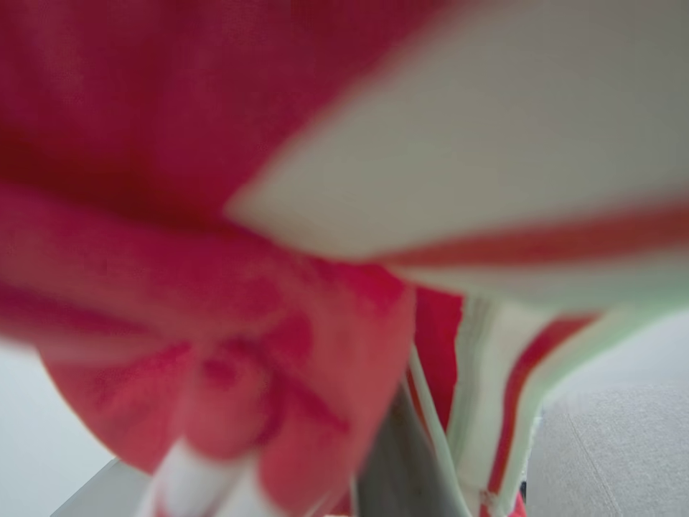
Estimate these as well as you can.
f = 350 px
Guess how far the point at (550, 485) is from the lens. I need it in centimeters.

Around 43.3 cm.

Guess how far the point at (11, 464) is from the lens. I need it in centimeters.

Around 58.6 cm.

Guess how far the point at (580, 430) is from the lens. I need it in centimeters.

Around 44.5 cm.

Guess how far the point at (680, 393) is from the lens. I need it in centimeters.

Around 44.5 cm.

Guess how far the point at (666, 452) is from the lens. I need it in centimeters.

Around 36.7 cm.

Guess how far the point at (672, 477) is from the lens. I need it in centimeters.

Around 33.8 cm.

